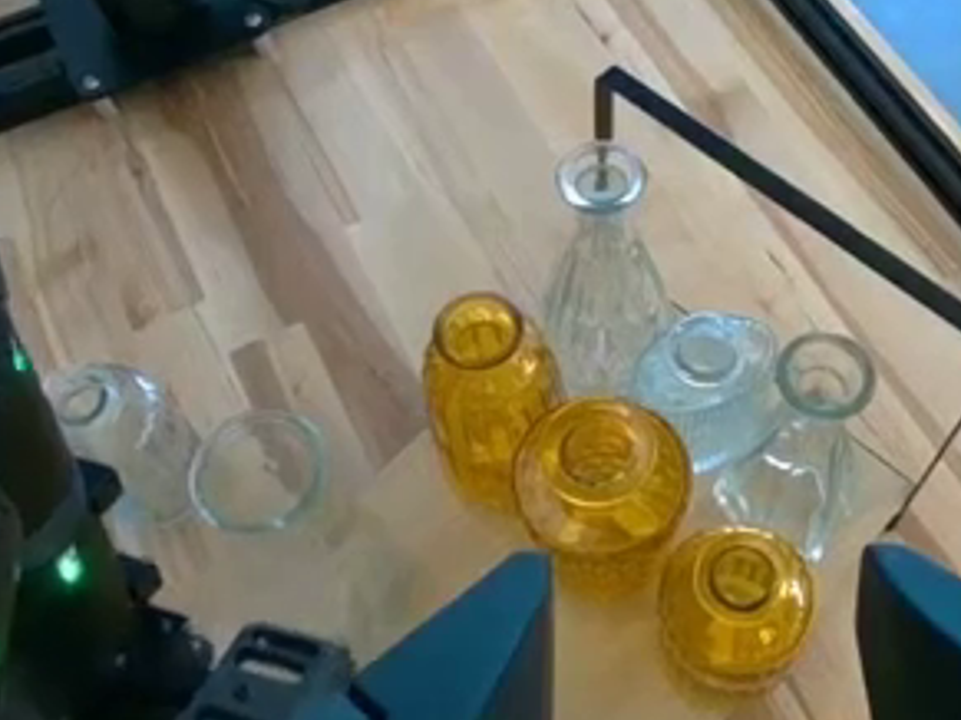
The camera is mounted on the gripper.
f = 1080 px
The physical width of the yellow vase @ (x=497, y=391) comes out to 5.0 cm.
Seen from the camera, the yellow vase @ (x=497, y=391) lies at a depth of 43.2 cm.
